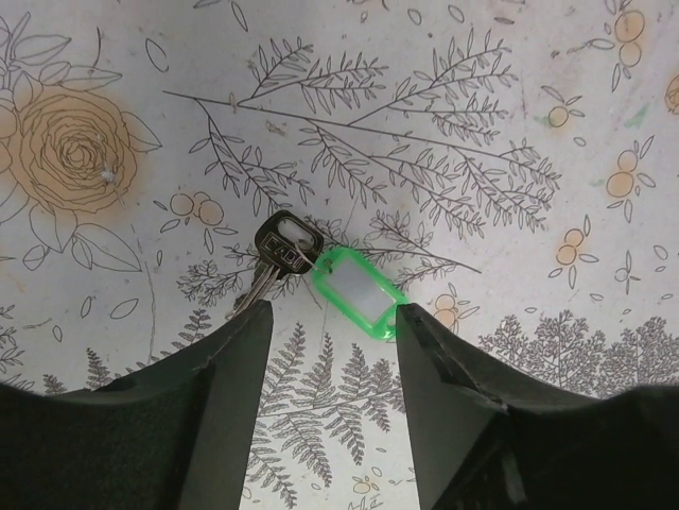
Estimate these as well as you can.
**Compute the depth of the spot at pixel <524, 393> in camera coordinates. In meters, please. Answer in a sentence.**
In camera coordinates, the spot at pixel <524, 393> has a depth of 0.070 m.

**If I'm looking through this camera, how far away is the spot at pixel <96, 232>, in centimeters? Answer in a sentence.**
From the viewpoint of this photo, the spot at pixel <96, 232> is 14.7 cm away.

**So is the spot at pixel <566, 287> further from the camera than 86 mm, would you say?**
Yes.

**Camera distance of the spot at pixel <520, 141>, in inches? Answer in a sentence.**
Along the camera's viewing axis, the spot at pixel <520, 141> is 6.4 in out.

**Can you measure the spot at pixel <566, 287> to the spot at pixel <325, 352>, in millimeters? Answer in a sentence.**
The direct distance between the spot at pixel <566, 287> and the spot at pixel <325, 352> works out to 111 mm.

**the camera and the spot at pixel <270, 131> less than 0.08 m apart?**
No.

